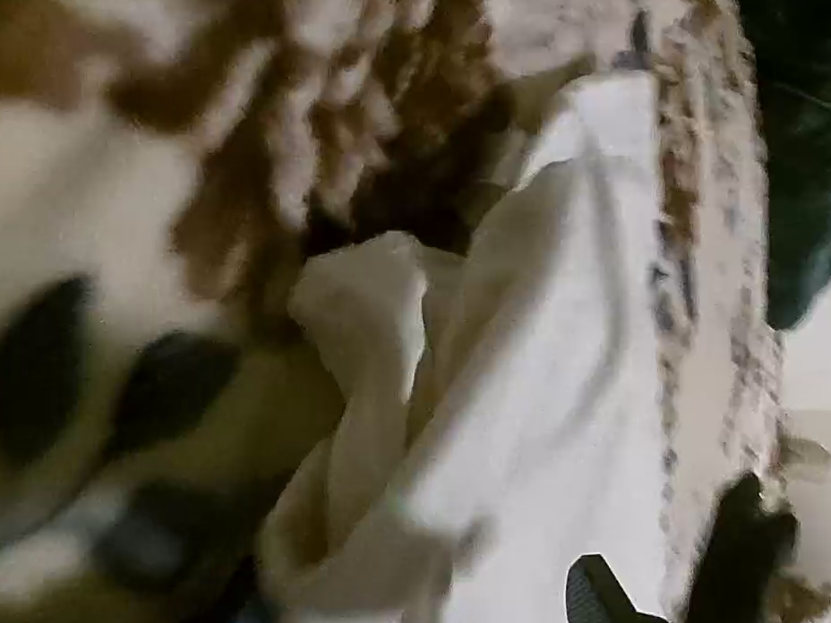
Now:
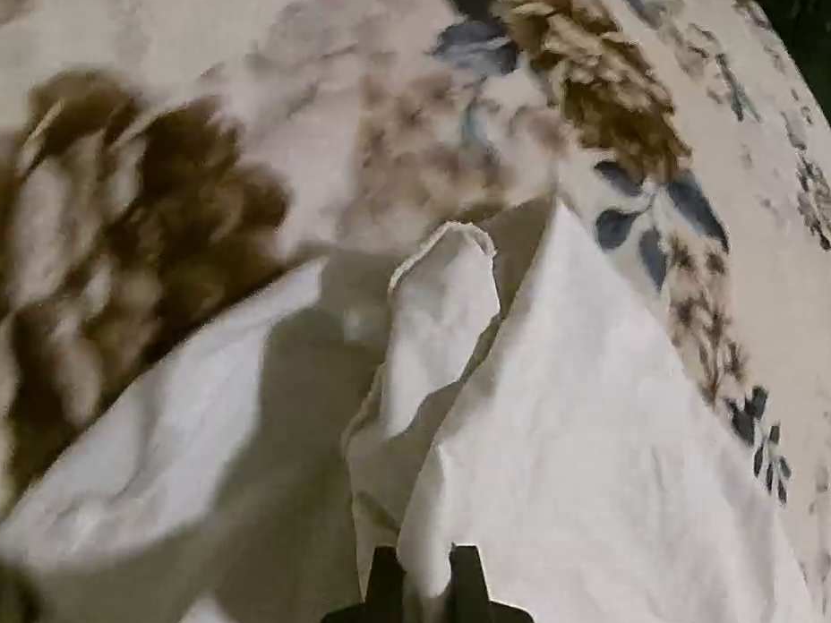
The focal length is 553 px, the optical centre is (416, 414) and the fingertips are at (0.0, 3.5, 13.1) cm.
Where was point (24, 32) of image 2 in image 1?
out of view
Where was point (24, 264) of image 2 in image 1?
[314, 2]
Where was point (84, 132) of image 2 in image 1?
out of view
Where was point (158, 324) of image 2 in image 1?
[387, 153]
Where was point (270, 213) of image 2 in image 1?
[498, 120]
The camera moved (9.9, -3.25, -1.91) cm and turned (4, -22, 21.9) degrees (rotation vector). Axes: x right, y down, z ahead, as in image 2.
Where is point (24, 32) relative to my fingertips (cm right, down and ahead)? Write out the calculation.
In image 1: out of view, so can't triangulate
Depth by eye ≈ 13.2 cm
Right of the camera ≈ -15.1 cm
Down from the camera ≈ -14.8 cm
From the fingertips = (right, down, depth) − fingertips = (-15.1, -14.8, 13.2) − (0.0, 3.5, 13.1) = (-15.1, -18.3, 0.1) cm
Between the fingers? no
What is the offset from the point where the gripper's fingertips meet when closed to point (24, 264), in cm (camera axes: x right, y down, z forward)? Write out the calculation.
In image 1: (314, 2)
Lens distortion: too large to triangulate
Depth by eye ≈ 13.3 cm
Right of the camera ≈ -12.0 cm
Down from the camera ≈ -4.6 cm
From the fingertips = (right, down, depth) − fingertips = (-12.0, -4.6, 13.3) − (0.0, 3.5, 13.1) = (-12.0, -8.1, 0.2) cm
Between the fingers? no
